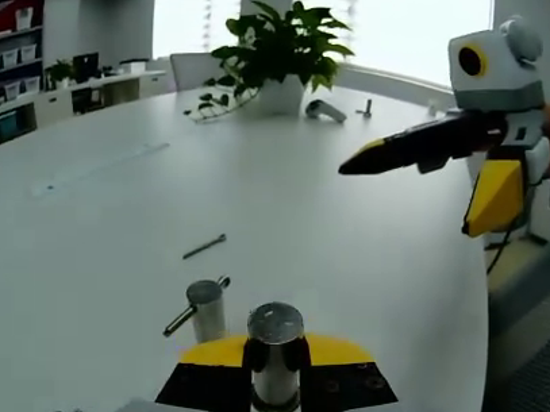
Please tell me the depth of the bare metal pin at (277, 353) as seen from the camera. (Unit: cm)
9.0 centimetres

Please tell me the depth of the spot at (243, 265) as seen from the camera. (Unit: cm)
25.4 centimetres

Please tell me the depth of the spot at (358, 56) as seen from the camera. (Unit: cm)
208.3 centimetres

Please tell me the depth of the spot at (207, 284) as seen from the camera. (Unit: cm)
14.7 centimetres

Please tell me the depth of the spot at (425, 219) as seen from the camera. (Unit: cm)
34.9 centimetres

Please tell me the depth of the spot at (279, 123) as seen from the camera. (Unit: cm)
72.1 centimetres

